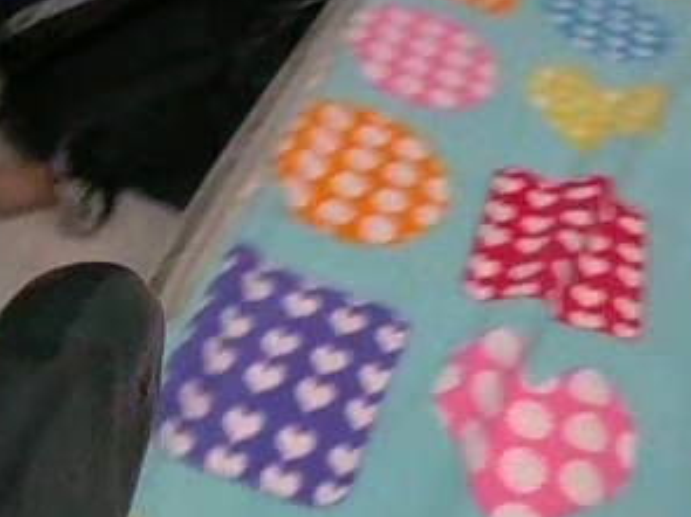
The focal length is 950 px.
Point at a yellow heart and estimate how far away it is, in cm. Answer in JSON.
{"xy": [586, 111], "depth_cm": 78.2}
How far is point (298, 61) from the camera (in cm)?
73.9
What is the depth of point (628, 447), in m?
0.541
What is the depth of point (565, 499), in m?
0.504
